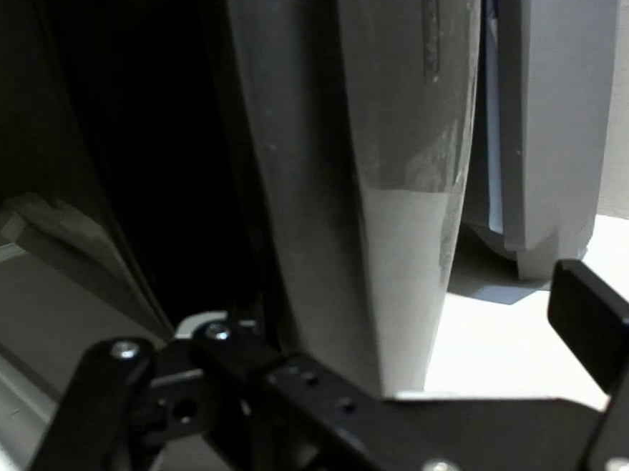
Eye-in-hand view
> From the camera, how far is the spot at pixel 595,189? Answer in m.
Around 0.547m
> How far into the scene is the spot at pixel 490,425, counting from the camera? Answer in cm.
Around 9.0cm
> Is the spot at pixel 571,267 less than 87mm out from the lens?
No
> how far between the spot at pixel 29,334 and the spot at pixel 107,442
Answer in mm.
Around 440mm
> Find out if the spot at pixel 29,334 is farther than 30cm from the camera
Yes
